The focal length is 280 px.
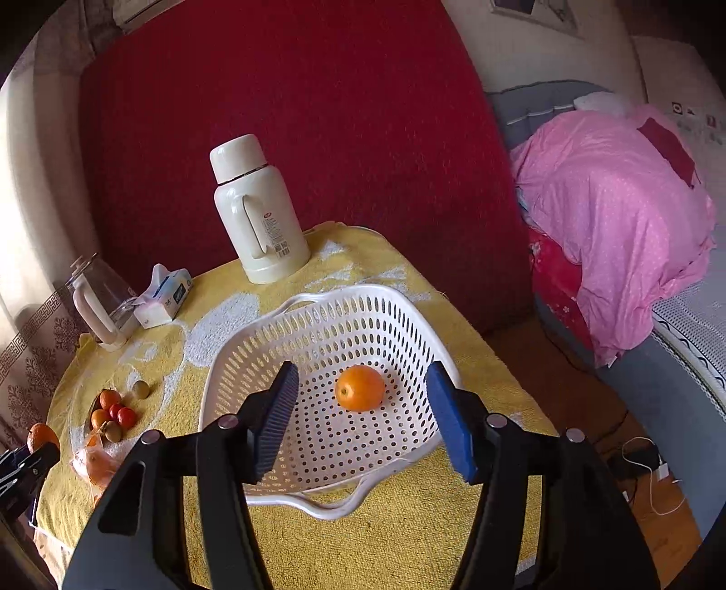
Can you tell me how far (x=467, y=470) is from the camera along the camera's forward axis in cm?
6.3

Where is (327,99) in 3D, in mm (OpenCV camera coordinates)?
(-114, -695, 795)

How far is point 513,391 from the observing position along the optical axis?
0.195 m

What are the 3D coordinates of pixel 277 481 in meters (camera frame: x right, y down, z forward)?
(-0.061, 0.136, 0.167)

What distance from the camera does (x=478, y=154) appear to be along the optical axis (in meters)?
0.899

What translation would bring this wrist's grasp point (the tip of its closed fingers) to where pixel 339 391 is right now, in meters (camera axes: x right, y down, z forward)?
(-0.017, 0.036, 0.078)

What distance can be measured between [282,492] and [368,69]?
114.8 cm

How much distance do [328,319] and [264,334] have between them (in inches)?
2.32

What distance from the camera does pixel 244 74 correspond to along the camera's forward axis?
709 mm

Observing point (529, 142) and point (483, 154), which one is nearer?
point (483, 154)

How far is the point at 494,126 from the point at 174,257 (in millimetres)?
1366

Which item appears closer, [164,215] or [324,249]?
[324,249]

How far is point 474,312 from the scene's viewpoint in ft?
3.629

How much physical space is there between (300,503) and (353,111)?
103.6 cm

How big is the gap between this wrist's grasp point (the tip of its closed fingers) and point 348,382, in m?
0.079

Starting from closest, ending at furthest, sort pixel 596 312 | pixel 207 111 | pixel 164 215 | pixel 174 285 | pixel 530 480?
1. pixel 530 480
2. pixel 174 285
3. pixel 596 312
4. pixel 207 111
5. pixel 164 215

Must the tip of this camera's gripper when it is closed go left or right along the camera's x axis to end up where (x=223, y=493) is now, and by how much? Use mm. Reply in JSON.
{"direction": "left", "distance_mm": 32}

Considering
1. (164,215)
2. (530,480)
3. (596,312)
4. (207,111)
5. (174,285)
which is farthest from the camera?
(164,215)

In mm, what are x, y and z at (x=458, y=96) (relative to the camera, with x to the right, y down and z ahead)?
(380, -776, 826)

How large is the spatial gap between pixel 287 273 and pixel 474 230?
0.806m

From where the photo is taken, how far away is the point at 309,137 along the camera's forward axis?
835 millimetres

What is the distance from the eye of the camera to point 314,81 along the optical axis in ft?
2.510

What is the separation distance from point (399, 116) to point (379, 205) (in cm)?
34.8

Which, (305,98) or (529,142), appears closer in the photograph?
(305,98)

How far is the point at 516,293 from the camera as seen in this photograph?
1.108 meters

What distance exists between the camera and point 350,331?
248 mm

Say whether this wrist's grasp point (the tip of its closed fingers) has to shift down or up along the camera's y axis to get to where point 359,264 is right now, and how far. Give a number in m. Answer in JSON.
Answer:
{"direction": "up", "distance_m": 0.085}
